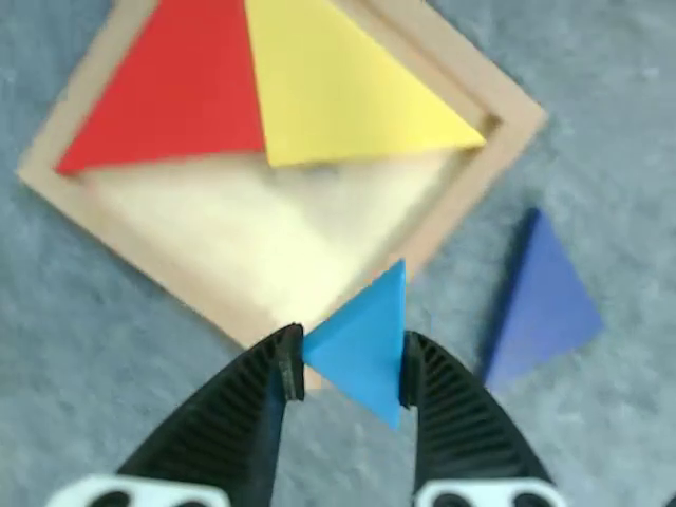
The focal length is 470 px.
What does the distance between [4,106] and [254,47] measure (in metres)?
0.088

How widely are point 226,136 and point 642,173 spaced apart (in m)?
0.136

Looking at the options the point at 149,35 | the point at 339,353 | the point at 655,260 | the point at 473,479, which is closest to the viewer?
the point at 473,479

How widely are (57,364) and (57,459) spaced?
0.040 meters

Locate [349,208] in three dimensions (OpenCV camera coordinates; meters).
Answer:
(0.000, -0.015, 0.161)

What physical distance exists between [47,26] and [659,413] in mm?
250

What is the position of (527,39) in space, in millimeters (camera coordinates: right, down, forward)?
(56, -68, 151)

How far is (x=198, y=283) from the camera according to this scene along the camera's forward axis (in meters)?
0.161

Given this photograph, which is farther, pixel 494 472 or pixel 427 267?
pixel 427 267

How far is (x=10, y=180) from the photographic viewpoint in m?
0.163

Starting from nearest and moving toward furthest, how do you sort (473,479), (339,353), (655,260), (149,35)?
1. (473,479)
2. (339,353)
3. (149,35)
4. (655,260)

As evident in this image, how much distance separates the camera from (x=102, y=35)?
0.144m

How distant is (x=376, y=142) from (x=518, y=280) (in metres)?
0.065

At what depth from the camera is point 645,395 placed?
174 mm

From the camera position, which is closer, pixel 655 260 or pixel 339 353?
pixel 339 353

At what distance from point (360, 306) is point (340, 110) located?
0.065 meters

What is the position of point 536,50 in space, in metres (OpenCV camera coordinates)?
(0.059, -0.065, 0.151)

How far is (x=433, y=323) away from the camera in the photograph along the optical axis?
0.558 ft

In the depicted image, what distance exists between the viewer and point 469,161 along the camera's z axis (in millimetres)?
151

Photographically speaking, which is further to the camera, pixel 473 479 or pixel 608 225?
pixel 608 225

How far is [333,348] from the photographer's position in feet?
0.376

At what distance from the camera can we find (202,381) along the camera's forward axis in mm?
177

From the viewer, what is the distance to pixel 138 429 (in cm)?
18.1
